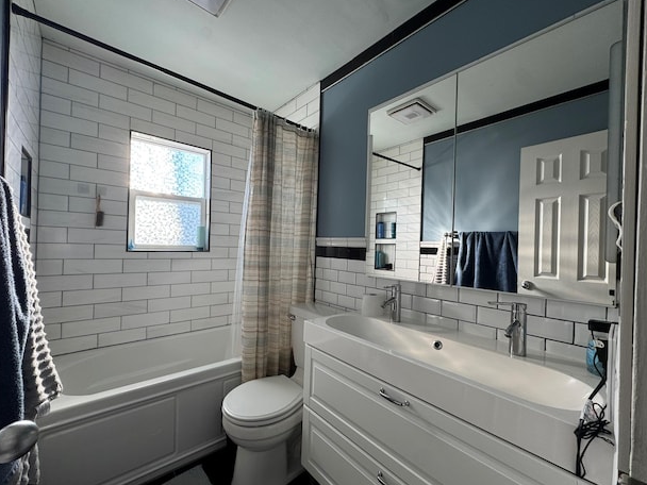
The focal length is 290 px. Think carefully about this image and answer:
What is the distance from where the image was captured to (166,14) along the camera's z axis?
66.2 inches

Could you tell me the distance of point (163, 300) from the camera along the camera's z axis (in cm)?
245

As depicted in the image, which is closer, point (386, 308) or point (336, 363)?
point (336, 363)

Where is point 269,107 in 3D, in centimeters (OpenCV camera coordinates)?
(-49, -124, 269)

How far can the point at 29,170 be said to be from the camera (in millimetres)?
1745

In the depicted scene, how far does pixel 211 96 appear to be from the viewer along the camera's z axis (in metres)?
2.59

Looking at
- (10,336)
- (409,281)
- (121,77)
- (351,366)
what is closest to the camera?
(10,336)

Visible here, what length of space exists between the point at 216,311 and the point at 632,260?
2839 mm

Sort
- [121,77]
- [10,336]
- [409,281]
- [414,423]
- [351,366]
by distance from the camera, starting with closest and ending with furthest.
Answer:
1. [10,336]
2. [414,423]
3. [351,366]
4. [409,281]
5. [121,77]

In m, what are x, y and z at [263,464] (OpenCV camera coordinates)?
(-0.32, 1.19, 1.52)

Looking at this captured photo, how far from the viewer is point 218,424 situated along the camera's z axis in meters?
1.80

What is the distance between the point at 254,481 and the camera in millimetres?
1494

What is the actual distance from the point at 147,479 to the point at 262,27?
104 inches

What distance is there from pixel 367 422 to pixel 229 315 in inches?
77.7

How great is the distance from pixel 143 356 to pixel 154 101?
2068mm

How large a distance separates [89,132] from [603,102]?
9.56 feet

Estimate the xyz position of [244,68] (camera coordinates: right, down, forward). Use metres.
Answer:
(-0.58, -1.26, 2.13)

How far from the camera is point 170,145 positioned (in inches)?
98.2

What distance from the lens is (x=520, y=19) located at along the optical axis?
1.26m

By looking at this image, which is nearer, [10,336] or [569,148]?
[10,336]

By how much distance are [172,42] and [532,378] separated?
8.64 feet

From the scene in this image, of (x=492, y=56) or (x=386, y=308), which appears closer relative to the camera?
(x=492, y=56)

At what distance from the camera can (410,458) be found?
103 centimetres
